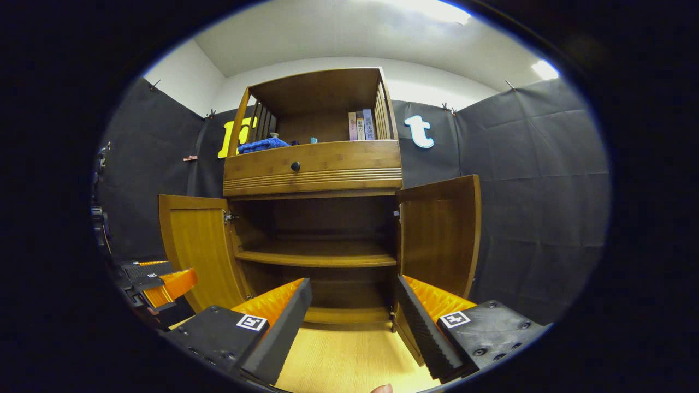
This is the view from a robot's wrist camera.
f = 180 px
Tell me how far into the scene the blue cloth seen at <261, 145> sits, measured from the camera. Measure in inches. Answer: 19.5
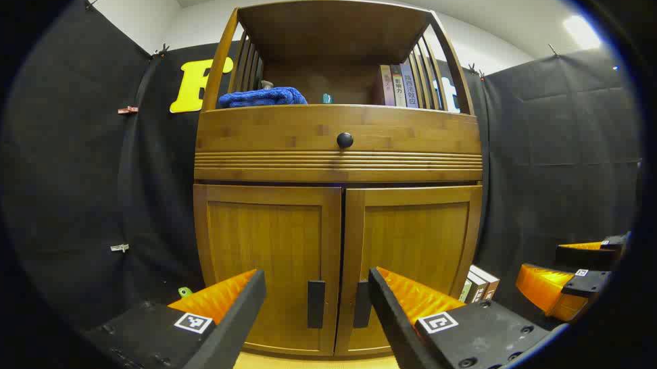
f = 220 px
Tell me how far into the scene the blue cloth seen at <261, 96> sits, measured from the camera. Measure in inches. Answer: 15.8
